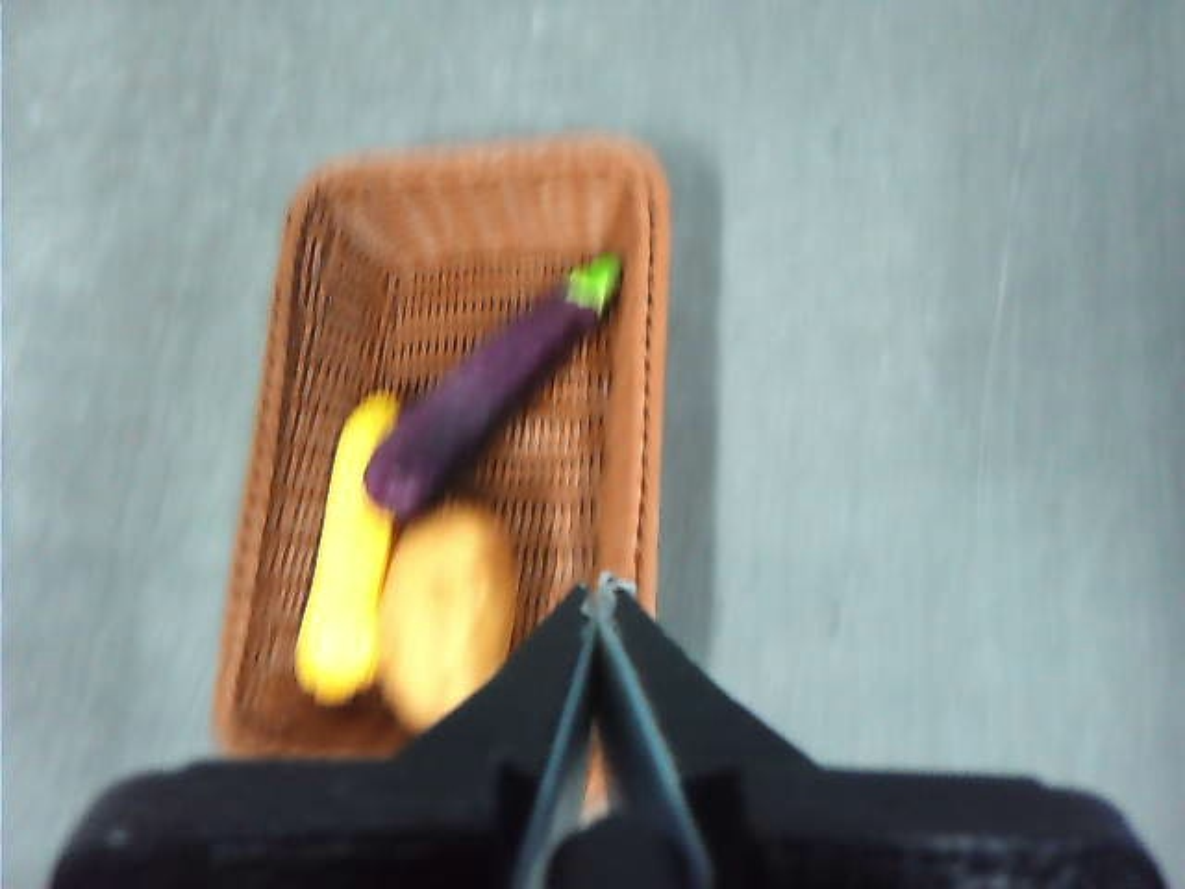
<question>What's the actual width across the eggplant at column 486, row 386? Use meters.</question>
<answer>Roughly 0.034 meters</answer>
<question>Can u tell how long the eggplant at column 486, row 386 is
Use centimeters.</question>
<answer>Roughly 17.0 centimeters</answer>
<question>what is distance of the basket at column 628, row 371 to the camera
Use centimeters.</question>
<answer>Roughly 39.0 centimeters</answer>
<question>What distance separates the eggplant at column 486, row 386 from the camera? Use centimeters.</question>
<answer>Roughly 38.4 centimeters</answer>
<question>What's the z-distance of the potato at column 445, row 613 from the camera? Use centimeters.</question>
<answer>Roughly 35.4 centimeters</answer>
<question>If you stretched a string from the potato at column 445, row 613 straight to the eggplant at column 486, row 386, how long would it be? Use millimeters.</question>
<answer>Roughly 104 millimeters</answer>
